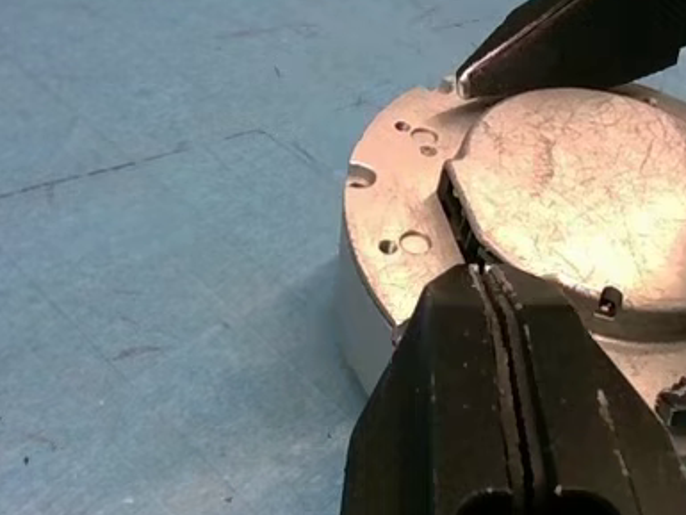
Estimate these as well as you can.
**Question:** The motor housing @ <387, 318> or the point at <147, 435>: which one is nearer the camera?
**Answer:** motor housing @ <387, 318>

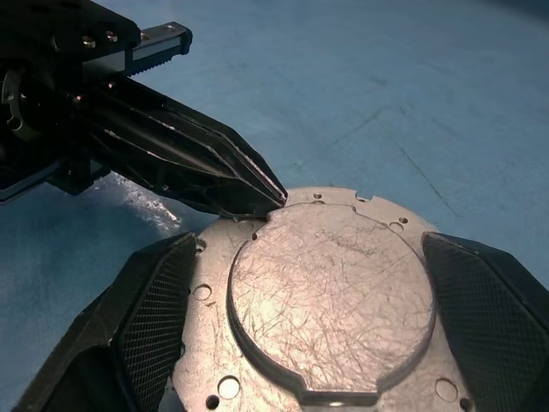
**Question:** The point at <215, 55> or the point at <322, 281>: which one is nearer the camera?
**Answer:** point at <322, 281>

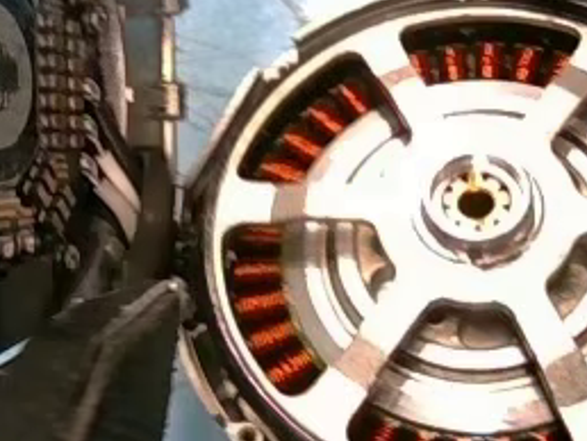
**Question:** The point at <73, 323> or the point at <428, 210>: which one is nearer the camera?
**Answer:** point at <73, 323>

